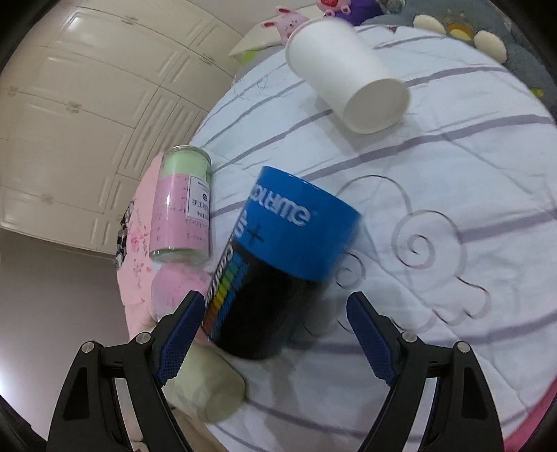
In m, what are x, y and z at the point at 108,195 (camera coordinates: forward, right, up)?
(1.407, -1.425, 0.372)

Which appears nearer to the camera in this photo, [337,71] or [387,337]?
[387,337]

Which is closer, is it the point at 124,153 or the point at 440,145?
the point at 440,145

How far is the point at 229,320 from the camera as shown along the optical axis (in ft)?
0.357

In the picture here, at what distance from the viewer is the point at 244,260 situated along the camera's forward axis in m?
0.104

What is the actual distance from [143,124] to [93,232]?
3.500 feet

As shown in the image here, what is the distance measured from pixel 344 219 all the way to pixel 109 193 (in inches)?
78.26

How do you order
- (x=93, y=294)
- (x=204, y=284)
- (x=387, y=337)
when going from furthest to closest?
(x=93, y=294), (x=204, y=284), (x=387, y=337)

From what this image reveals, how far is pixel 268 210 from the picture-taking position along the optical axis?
99mm

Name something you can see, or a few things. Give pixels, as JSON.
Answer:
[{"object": "blue band", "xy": [279, 264]}]

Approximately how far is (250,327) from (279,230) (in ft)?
0.178

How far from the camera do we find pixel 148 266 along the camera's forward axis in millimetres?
780

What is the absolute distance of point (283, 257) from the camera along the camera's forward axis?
0.098m

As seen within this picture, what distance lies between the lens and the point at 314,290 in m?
0.112

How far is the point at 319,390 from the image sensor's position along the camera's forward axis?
12.0 cm

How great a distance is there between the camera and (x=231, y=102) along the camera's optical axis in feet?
0.905

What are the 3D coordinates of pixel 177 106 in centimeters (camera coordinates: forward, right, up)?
(137.9, -78.8, 107.8)

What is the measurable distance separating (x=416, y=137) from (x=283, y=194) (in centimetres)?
10.4
